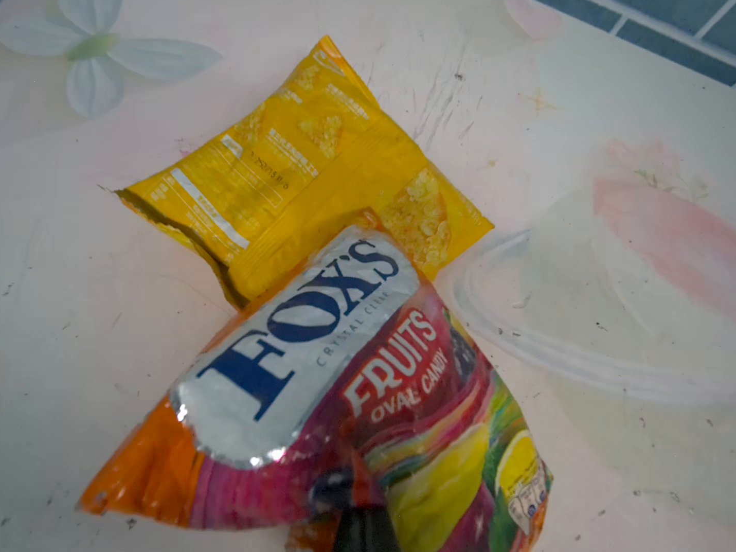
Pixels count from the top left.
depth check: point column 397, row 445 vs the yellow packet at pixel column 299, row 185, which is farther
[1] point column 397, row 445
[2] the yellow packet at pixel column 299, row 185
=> 2
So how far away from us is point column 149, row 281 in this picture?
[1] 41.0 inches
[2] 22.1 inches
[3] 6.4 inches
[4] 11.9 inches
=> 3
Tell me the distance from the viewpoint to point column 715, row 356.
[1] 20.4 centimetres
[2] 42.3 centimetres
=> 1
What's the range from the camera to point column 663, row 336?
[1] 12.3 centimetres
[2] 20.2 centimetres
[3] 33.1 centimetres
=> 2
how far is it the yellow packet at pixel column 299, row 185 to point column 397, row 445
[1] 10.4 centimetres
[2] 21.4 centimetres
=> 1
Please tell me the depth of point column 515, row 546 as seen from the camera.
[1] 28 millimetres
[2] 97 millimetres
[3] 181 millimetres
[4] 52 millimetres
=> 2
